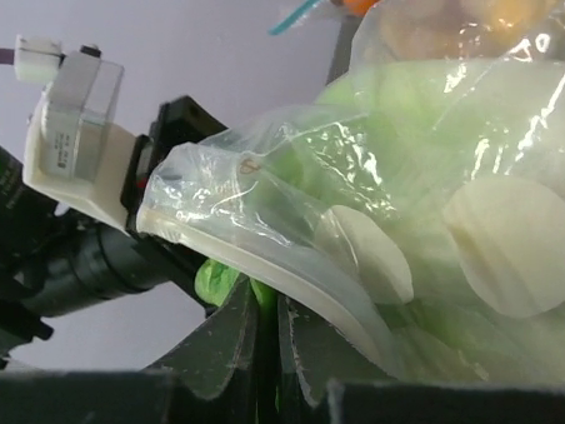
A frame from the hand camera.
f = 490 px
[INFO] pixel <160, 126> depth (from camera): 25.8 cm
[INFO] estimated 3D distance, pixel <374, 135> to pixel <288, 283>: 5.8 cm
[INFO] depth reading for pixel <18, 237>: 25.8 cm
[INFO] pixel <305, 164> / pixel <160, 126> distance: 13.6 cm
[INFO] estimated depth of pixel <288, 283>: 11.3 cm
